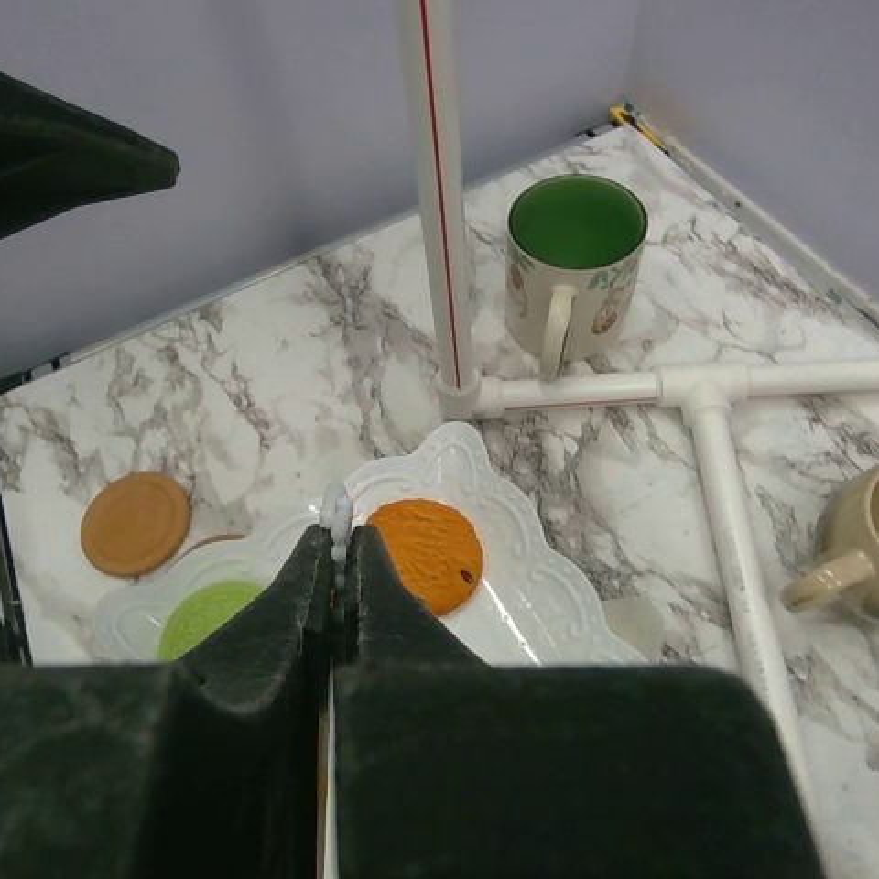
**Once the picture is rotated 180 degrees, which would have the larger top-origin y pixel value, the thin white handle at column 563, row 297 or the orange round pastry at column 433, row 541? Answer in JSON.**
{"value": "the thin white handle"}

**Which piece, left or right, would the orange round pastry land in if the picture were sliced top to bottom at a point between the green-lined mug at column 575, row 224 and the orange round pastry? Answer in JSON.**
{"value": "left"}

**For someone facing the camera, would it be right to tell them the green-lined mug is on their left compared to the orange round pastry? Answer in JSON.**
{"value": "yes"}

**To bring the camera into contact with one of the thin white handle or the orange round pastry, which needs more travel? Answer in JSON.**
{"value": "the thin white handle"}

**If the two objects were actually the same size, which would look smaller in the image, the orange round pastry or the green-lined mug? Answer in JSON.**
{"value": "the green-lined mug"}

